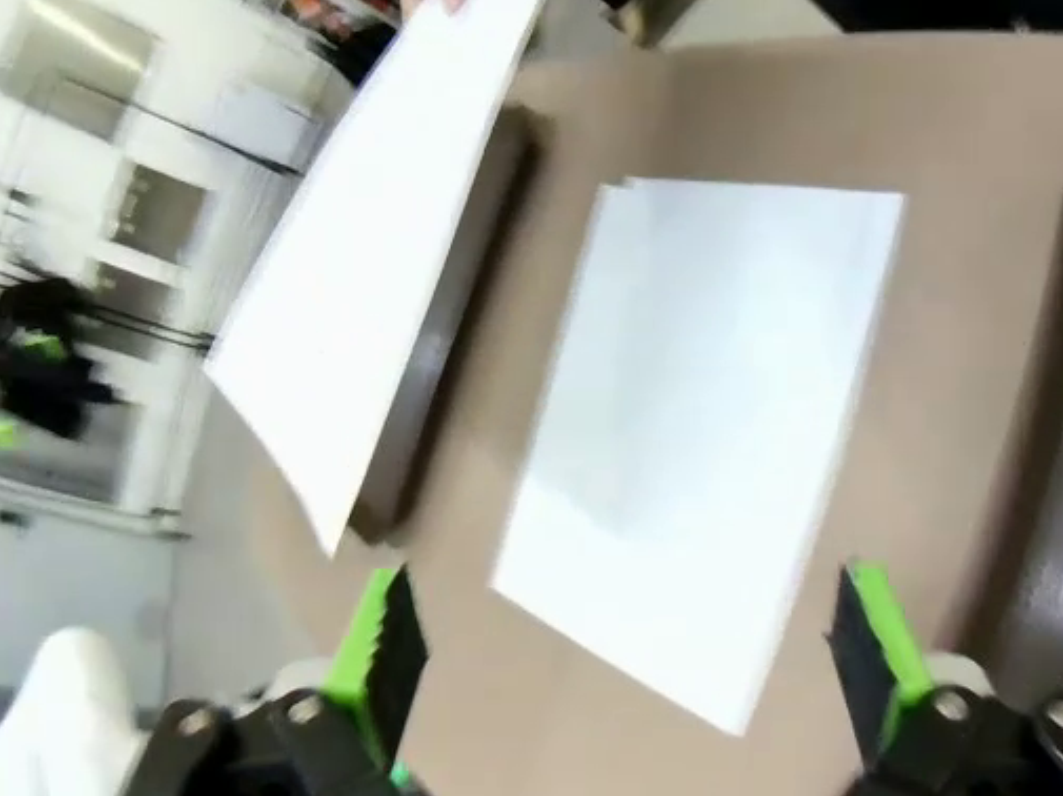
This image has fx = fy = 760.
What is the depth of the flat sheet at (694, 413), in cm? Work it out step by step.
Actual span ≈ 29.9 cm
Edges: (622, 671), (759, 187)
Span in the image = √((759 − 622)² + (671 − 187)²) = 503 px
Depth = focal length × actual span ÷ span in the image = 760 × 29.9 ÷ 503 = 45.2 cm
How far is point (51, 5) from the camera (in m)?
2.844
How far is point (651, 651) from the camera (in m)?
0.409
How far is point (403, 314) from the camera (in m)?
0.286
